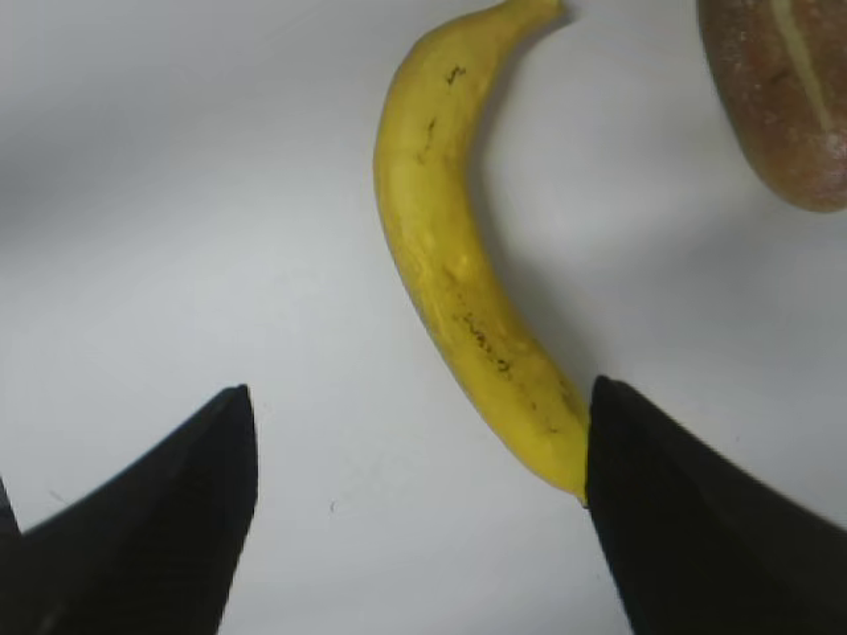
(1) To bring the bread at pixel <781, 93> and the gripper together by moving only the gripper, which way should it go in the camera view: right or left?
a) left
b) right
Solution: b
(2) If the robot finishes with the bread at pixel <781, 93> and moves on to the banana at pixel <457, 265>, is its sideways motion in the image to the left or right?
a) left
b) right
Solution: a
